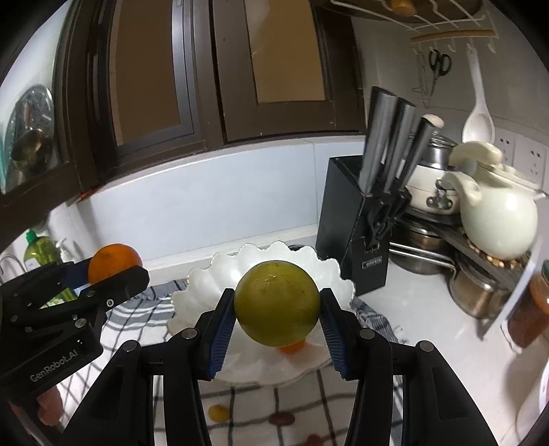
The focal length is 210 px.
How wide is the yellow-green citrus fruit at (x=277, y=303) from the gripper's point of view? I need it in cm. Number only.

5

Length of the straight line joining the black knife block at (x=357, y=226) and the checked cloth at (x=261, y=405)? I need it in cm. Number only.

28

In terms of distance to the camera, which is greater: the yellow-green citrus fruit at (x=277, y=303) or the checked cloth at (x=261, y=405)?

checked cloth

